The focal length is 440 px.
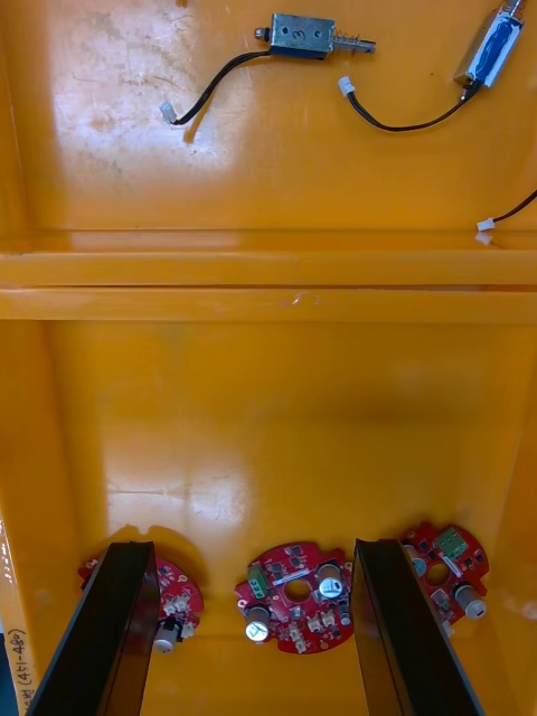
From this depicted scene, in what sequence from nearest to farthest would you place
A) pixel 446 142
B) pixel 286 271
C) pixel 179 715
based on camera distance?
pixel 286 271 < pixel 446 142 < pixel 179 715

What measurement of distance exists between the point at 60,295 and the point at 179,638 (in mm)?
269

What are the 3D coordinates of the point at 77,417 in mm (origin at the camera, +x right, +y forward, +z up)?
(-115, 281, -45)

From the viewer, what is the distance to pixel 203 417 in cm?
28.0

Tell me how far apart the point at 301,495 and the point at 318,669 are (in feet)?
0.474

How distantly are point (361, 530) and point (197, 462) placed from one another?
0.126 m

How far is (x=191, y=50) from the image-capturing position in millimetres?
219

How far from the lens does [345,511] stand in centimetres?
30.2

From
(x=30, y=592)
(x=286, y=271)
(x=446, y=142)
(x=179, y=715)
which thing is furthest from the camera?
(x=179, y=715)

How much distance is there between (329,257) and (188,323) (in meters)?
0.104

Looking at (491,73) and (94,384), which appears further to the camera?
(94,384)

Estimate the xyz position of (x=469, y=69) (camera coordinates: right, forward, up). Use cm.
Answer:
(10.2, 20.9, 13.4)

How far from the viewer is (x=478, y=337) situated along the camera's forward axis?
0.263 meters

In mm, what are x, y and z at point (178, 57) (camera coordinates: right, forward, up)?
(-40, 220, 146)

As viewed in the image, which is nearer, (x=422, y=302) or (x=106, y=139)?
(x=422, y=302)

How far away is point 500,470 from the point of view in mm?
292

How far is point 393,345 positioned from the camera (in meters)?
0.264

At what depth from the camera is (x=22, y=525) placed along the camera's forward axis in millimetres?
252

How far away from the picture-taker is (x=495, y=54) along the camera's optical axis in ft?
0.677

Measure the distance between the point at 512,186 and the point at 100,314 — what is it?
0.740ft

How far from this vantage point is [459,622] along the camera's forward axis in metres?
0.329

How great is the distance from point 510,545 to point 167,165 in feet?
1.087

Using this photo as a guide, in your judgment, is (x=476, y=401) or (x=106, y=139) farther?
(x=476, y=401)
